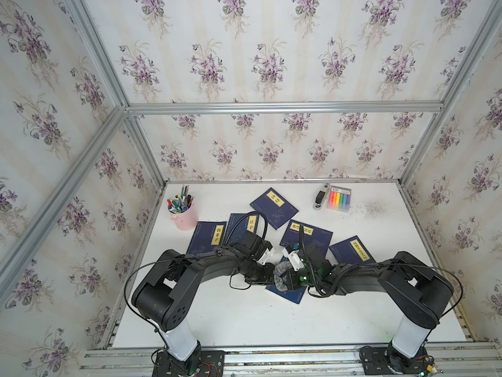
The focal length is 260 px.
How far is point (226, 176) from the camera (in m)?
1.251
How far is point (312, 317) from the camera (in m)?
0.838
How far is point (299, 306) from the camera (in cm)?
85.9
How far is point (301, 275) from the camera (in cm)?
80.7
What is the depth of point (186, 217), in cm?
98.3
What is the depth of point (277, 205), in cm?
112.8
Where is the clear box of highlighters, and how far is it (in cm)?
(339, 198), 115.8 cm
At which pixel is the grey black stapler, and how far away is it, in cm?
(320, 200), 111.3 cm
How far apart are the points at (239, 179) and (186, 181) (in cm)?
26.6
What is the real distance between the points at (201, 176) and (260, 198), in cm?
33.2
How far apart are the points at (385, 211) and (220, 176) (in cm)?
78.4
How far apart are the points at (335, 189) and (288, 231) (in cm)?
32.0
